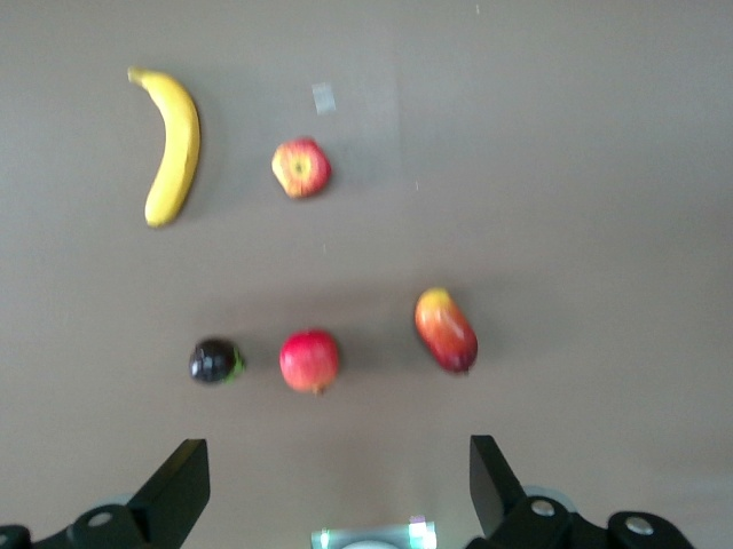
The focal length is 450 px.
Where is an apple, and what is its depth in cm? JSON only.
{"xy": [302, 168], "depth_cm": 52.7}
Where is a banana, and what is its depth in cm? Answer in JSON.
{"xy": [172, 143], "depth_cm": 53.6}
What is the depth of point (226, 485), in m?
0.676
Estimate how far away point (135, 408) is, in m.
0.646
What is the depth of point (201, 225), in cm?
58.9
